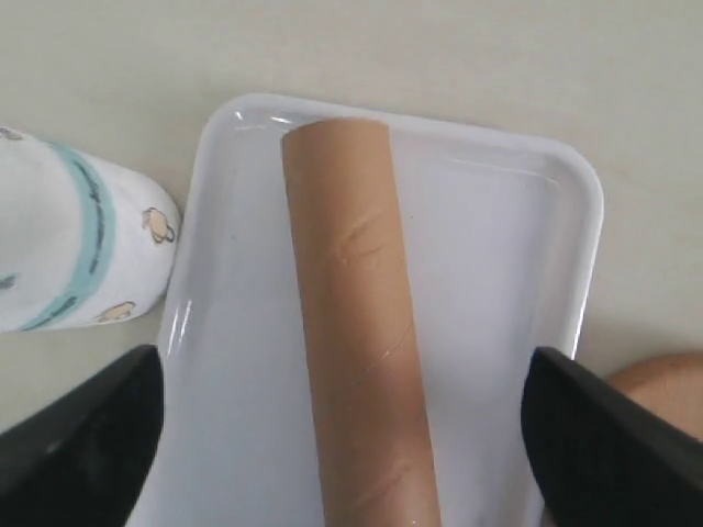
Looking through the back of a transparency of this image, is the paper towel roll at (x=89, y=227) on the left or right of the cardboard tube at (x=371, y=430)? Right.
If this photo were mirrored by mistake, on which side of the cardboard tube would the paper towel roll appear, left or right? Right.
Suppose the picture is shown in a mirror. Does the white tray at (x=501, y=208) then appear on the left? Yes.
